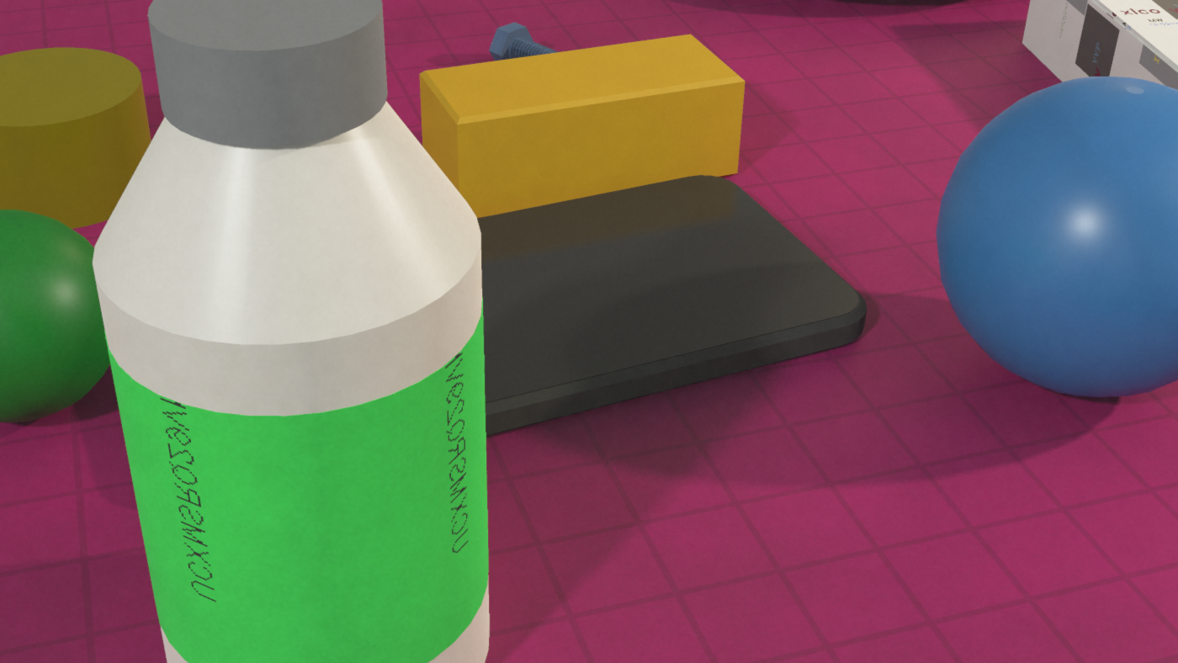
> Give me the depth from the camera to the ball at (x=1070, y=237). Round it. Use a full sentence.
The ball at (x=1070, y=237) sits 11in from the camera.
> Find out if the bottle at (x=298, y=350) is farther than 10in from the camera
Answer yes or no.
No
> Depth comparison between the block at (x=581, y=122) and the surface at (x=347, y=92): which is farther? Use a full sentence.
In this photo, of the block at (x=581, y=122) and the surface at (x=347, y=92), the more distant one is the block at (x=581, y=122).
